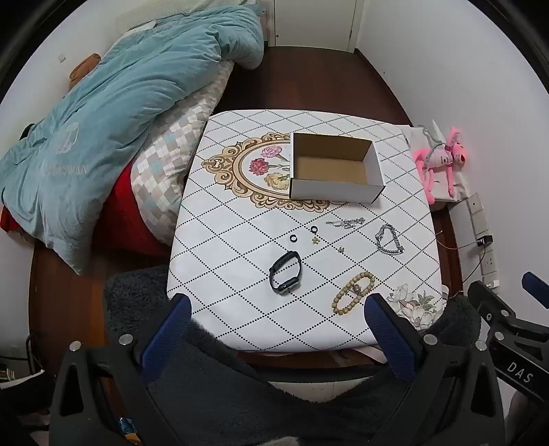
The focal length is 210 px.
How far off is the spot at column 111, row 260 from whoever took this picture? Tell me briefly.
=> Somewhere near 85.1 cm.
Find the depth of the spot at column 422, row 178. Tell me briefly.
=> Around 70.2 cm.
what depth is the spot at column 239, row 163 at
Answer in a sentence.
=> The camera is 45.6 cm from the spot at column 239, row 163.
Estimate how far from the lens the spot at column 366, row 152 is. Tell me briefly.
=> Around 42.4 cm.
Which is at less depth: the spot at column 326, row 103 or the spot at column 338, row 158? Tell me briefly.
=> The spot at column 338, row 158, I think.
